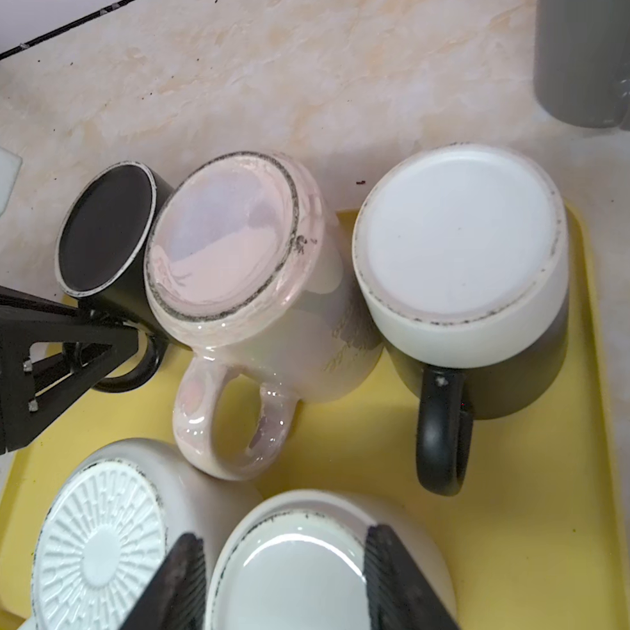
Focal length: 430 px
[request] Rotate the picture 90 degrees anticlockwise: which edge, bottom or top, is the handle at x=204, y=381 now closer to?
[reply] bottom
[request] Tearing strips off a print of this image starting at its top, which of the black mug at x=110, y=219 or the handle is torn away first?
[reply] the black mug
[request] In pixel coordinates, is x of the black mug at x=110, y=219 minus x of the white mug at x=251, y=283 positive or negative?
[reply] negative
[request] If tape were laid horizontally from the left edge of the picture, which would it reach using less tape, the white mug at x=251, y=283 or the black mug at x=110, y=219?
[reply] the black mug
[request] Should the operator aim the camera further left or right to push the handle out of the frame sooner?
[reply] right
